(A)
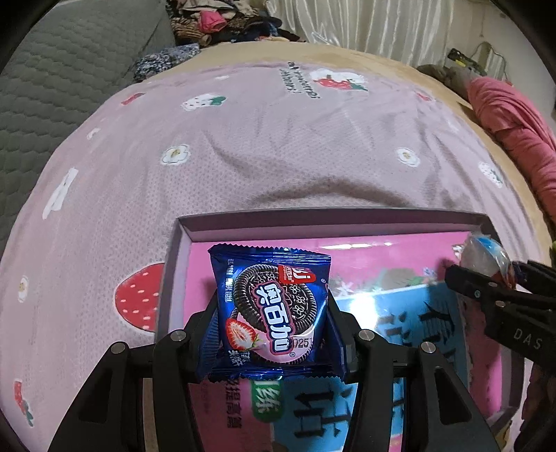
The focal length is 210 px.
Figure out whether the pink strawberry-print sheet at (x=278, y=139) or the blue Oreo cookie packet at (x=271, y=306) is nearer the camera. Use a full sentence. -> When the blue Oreo cookie packet at (x=271, y=306) and the pink strawberry-print sheet at (x=278, y=139) are compared by distance to the camera, the closer is the blue Oreo cookie packet.
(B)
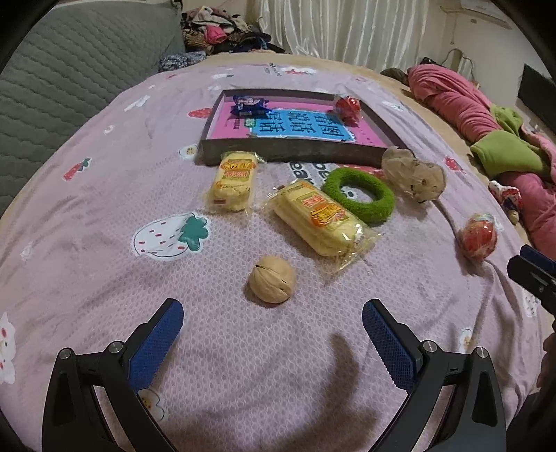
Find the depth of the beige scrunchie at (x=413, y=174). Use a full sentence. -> The camera is separated from the beige scrunchie at (x=413, y=174) by 19.2 centimetres.
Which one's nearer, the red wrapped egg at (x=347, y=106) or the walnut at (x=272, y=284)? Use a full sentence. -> Between the red wrapped egg at (x=347, y=106) and the walnut at (x=272, y=284), the lens is nearest to the walnut.
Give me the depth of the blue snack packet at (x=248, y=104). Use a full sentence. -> The picture puts the blue snack packet at (x=248, y=104) at a depth of 32.1 centimetres.
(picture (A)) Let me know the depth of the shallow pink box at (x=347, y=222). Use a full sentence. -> Relative to the camera, the shallow pink box at (x=347, y=222) sits at a depth of 15.3 centimetres.
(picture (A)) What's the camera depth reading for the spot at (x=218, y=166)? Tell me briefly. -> The spot at (x=218, y=166) is at a depth of 19.4 centimetres.
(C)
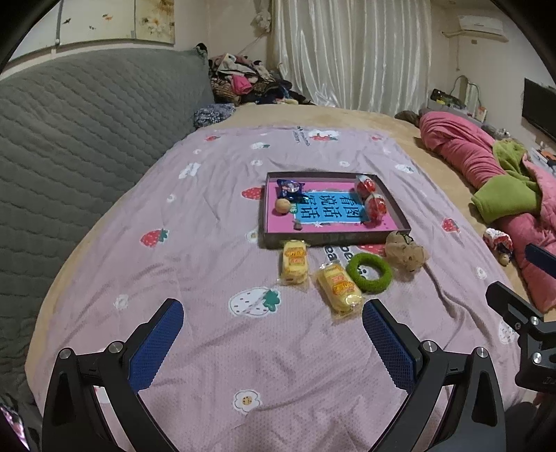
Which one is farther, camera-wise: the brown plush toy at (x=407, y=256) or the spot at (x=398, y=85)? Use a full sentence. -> Between the brown plush toy at (x=407, y=256) and the spot at (x=398, y=85), the one lying at greater depth is the spot at (x=398, y=85).
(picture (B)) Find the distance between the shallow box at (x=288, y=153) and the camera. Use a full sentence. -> The distance between the lens and the shallow box at (x=288, y=153) is 25.7 centimetres.
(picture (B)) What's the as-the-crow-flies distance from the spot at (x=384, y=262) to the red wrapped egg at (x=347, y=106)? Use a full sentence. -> The straight-line distance between the spot at (x=384, y=262) and the red wrapped egg at (x=347, y=106) is 30.2 centimetres.
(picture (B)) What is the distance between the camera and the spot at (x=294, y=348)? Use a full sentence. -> The distance between the lens and the spot at (x=294, y=348) is 12.5 centimetres.
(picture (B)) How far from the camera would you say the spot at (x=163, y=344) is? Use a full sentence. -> The picture puts the spot at (x=163, y=344) at a depth of 8.2 centimetres.
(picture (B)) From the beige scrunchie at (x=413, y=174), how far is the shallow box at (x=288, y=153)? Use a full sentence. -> The vector from the beige scrunchie at (x=413, y=174) to the shallow box at (x=288, y=153) has a length of 15.4 centimetres.
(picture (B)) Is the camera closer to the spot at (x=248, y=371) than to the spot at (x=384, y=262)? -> Yes.
